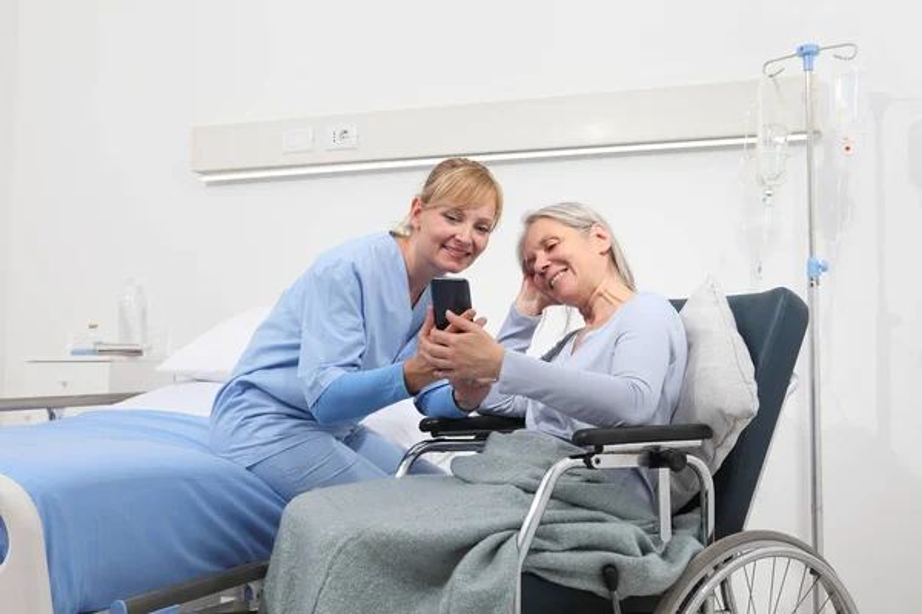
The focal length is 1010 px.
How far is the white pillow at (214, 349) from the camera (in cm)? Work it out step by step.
Edge pixels: (168, 374), (271, 307)
Real size ≈ 37.9 cm
Size in the image = √((271 − 168)² + (374 − 307)²) = 123 px
Depth = focal length × real size ÷ size in the image = 1010 × 37.9 ÷ 123 = 311.2 cm
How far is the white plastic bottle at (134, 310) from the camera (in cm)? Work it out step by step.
Edge pixels: (133, 279), (132, 345)
Real size ≈ 24.9 cm
Size in the image = √((133 − 132)² + (345 − 279)²) = 66 px
Depth = focal length × real size ÷ size in the image = 1010 × 24.9 ÷ 66 = 381.0 cm
